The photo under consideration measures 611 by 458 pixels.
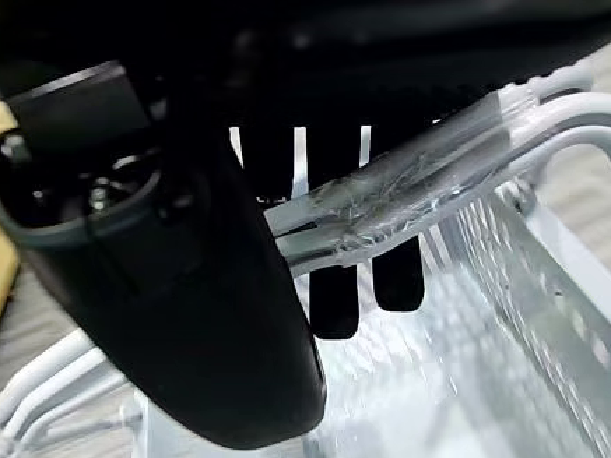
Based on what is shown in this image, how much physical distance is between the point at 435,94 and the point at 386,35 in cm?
1.4

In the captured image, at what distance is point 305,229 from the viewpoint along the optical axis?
3.95 inches

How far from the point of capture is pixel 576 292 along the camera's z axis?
0.208m

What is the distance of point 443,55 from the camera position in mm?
54

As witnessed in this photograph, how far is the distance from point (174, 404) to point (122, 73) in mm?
47

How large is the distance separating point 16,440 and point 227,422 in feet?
0.282

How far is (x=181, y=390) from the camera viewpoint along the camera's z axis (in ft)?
0.201

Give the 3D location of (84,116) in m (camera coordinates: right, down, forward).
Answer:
(-0.025, -0.013, 0.048)

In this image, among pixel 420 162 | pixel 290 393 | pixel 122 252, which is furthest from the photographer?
pixel 420 162

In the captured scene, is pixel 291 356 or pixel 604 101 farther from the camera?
pixel 604 101

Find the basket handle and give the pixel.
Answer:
(442,172)

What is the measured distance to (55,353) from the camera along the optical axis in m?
0.111

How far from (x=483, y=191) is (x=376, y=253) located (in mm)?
35

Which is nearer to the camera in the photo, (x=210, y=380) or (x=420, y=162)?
(x=210, y=380)

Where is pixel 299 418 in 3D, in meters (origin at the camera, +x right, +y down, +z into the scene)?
(-0.001, 0.034, 0.074)

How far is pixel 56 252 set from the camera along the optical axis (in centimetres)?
4.6

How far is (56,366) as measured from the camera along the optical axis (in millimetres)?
110

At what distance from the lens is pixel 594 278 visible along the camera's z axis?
19.9cm
